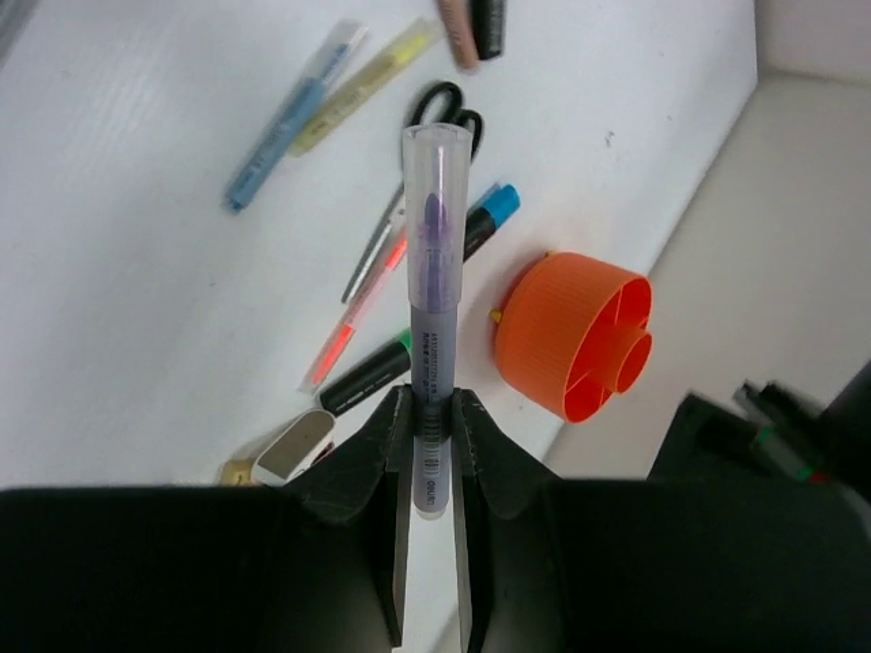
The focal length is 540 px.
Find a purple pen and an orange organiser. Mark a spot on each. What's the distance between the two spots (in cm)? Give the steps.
Purple pen: at (437, 150), depth ≈ 9.9 cm
Orange organiser: at (573, 339), depth ≈ 43.2 cm
Offset across the image ≈ 12.2 cm
Depth offset = 43.2 − 9.9 = 33.3 cm
Distance = √(offset across the image² + depth offset²) = √(12.2² + 33.3²) = 35.5 cm
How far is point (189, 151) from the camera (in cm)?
24.8
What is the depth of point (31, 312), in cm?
22.8
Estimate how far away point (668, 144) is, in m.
0.629
